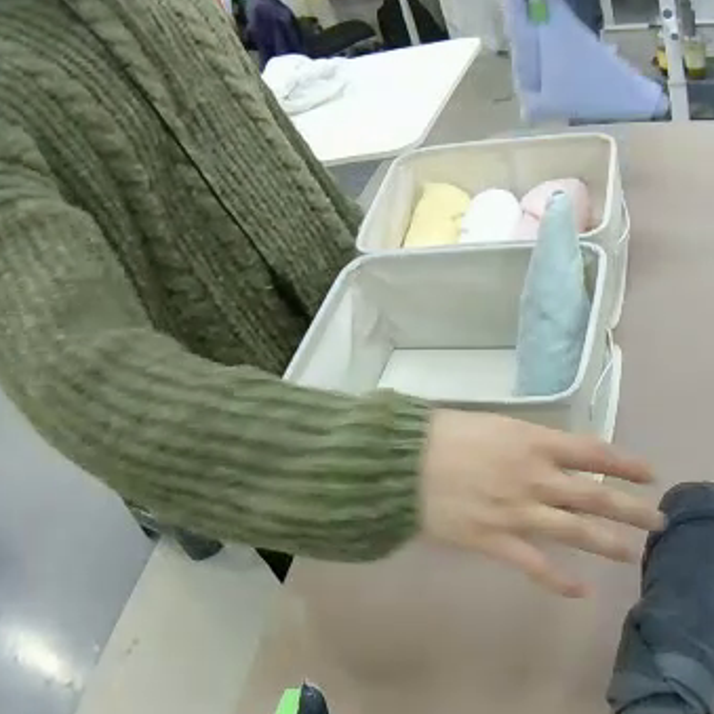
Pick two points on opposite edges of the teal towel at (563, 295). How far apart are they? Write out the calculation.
Actual size ≈ 5.8 cm
Edge pixels: (523, 292), (586, 297)
Apparent size = sqrt((586 - 523)^2 + (297 - 292)^2) = 63 px
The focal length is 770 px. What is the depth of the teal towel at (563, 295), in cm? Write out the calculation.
Depth = focal length * actual size / apparent size = 770 * 5.8 / 63 = 70.9 cm
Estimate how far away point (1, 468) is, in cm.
247.5
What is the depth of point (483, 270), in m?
0.776
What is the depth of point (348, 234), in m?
0.867
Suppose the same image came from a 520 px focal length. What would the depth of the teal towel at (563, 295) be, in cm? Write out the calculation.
Depth = focal length * actual size / apparent size = 520 * 5.8 / 63 = 47.9 cm
